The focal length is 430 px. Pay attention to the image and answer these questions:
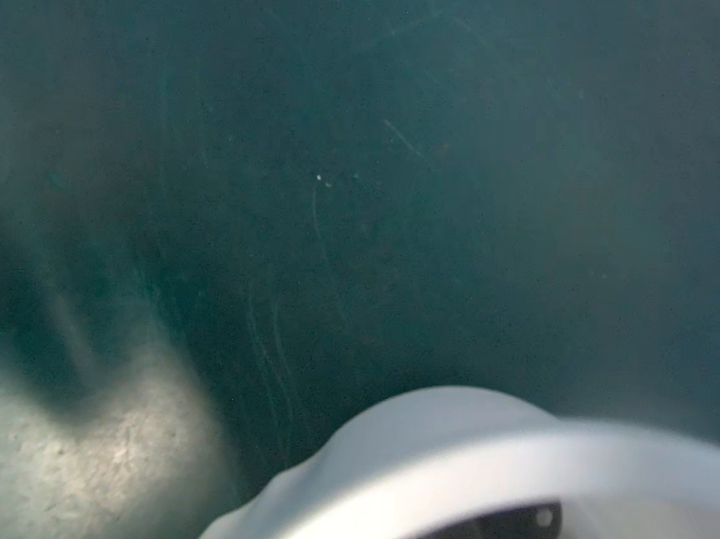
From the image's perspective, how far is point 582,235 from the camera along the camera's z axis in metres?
0.112

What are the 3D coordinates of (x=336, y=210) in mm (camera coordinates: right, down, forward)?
(-6, -14, 112)

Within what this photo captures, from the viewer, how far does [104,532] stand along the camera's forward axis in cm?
10.8

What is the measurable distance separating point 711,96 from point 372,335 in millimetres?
109

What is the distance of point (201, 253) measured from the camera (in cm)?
11.1

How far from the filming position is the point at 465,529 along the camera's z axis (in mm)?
78

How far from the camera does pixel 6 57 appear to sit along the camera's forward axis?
4.45 inches

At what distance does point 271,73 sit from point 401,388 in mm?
84

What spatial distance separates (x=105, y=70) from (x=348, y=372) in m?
0.096

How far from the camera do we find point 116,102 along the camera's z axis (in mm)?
113

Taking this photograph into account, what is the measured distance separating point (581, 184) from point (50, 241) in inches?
5.43

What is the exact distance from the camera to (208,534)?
0.107 meters

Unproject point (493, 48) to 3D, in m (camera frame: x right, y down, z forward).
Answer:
(0.036, -0.055, 0.115)

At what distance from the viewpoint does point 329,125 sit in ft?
0.371

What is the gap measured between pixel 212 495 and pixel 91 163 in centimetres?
8.4

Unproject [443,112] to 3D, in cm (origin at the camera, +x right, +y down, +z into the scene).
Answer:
(2.2, -3.9, 11.4)

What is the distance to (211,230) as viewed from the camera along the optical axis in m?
0.112
